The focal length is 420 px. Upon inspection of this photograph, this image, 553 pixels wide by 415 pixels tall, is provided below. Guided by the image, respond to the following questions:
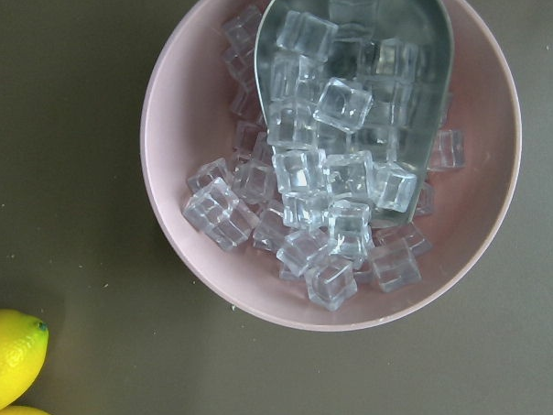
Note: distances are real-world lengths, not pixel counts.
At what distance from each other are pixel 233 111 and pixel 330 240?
0.113m

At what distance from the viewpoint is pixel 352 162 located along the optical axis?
224mm

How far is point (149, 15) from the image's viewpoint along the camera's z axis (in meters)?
0.307

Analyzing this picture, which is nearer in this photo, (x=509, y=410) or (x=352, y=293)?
(x=352, y=293)

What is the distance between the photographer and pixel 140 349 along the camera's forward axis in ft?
1.070

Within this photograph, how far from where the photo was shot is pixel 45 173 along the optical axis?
1.038ft

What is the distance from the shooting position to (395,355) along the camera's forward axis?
0.329m

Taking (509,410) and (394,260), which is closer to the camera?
(394,260)

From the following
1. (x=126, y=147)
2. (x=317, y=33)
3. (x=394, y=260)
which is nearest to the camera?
(x=317, y=33)

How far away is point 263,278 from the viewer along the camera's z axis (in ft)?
0.874

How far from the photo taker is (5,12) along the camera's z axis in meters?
0.307

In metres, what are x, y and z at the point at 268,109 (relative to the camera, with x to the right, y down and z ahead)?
(-0.004, -0.053, 0.229)

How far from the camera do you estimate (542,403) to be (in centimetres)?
33.2

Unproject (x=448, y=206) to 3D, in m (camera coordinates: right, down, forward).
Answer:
(0.108, -0.001, 0.266)

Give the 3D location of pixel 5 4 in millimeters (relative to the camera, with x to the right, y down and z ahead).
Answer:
(-199, -149, 306)

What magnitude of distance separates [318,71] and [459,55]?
81mm

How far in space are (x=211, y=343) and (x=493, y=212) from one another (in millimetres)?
219

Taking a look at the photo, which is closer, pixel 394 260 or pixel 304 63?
pixel 304 63

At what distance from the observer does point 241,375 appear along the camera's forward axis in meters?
0.328

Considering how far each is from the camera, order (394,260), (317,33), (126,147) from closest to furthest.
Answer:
(317,33) < (394,260) < (126,147)

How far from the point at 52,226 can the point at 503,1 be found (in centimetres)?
37.5

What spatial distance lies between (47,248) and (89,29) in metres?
0.166

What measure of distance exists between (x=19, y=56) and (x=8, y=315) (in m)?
0.188
